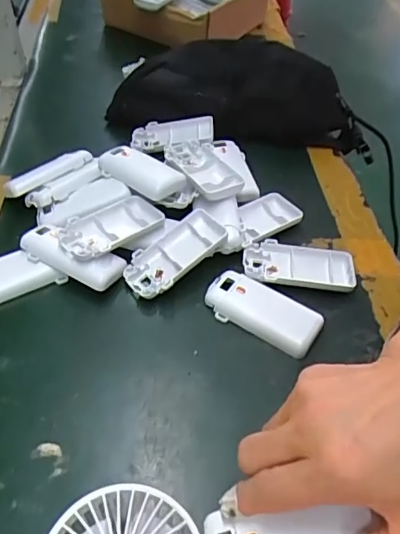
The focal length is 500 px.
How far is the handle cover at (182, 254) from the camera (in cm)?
43.4
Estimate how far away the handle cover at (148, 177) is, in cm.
48.6
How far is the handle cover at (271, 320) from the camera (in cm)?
40.4
